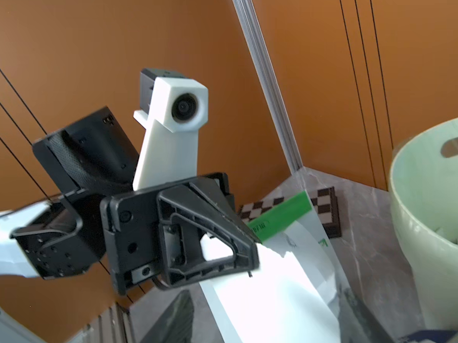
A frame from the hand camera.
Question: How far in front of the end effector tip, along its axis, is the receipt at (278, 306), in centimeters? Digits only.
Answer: 3.2

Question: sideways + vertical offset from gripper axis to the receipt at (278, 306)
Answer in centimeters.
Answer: 0.5 right / 4.7 down

